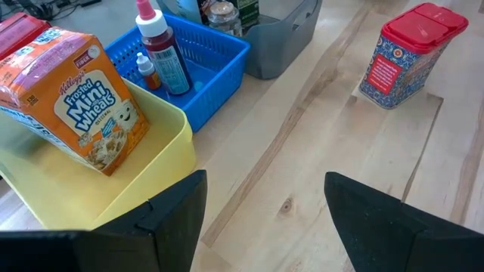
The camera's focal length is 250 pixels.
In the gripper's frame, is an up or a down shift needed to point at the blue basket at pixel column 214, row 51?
up
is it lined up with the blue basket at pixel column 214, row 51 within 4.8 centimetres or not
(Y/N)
N.
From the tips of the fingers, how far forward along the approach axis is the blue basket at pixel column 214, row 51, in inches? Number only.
8.6
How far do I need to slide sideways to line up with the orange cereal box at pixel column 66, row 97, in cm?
left 14.5
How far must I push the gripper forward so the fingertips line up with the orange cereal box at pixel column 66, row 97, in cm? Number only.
8.6
